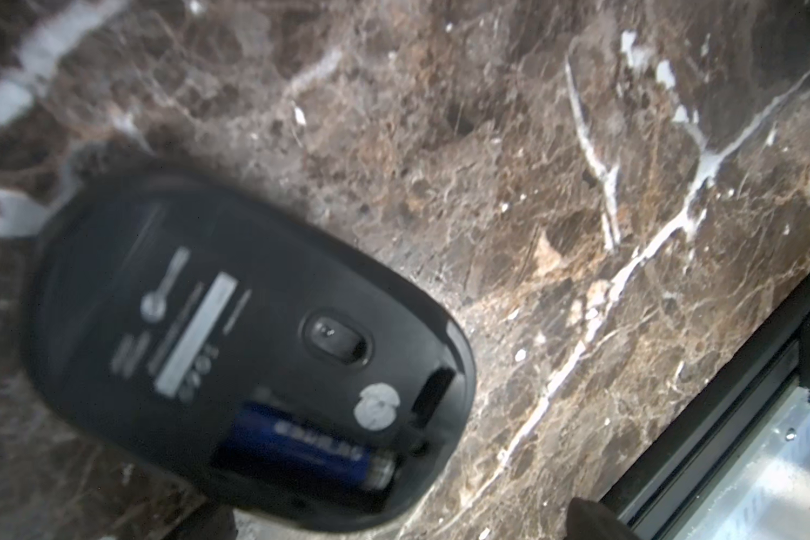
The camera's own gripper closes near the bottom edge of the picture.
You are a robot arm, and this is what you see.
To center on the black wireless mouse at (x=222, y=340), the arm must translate left.
